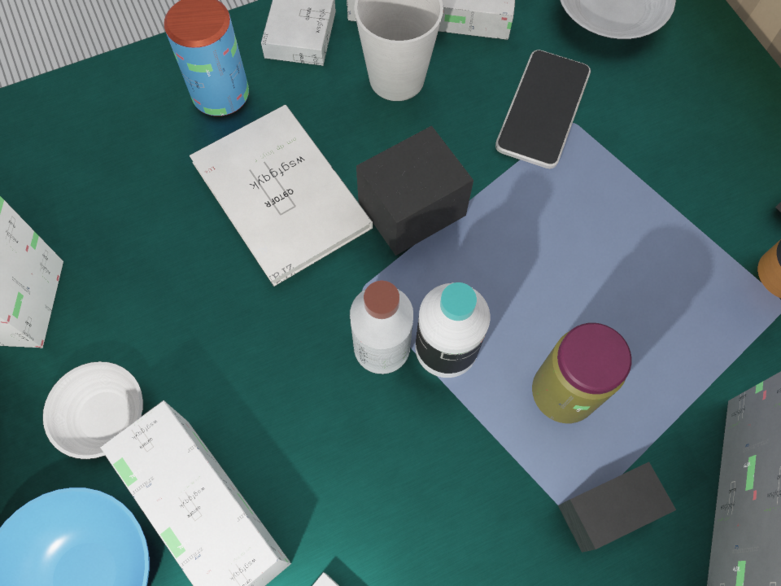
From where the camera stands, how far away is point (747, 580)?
58.5 cm

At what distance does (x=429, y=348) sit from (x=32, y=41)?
1.580 metres

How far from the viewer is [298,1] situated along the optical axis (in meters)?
0.869

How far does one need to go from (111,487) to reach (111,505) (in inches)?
1.65

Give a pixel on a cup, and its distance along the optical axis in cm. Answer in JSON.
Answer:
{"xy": [398, 59], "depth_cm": 76.8}

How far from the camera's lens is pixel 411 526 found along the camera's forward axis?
26.51 inches

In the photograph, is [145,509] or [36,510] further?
[36,510]

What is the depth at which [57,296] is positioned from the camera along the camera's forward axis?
2.478 ft

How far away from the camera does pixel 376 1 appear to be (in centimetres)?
79.3

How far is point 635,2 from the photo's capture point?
0.904 m

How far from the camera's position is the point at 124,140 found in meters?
0.827

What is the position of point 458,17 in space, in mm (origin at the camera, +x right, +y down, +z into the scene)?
(80, -323, 863)

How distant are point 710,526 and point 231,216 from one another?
1.824 ft

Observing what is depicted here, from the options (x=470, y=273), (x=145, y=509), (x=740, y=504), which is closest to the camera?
(x=145, y=509)

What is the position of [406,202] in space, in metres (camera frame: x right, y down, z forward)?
(0.015, -0.088, 0.715)

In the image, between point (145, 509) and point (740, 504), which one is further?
point (740, 504)

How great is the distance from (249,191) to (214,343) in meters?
0.169

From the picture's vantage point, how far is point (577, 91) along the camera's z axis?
0.847 metres
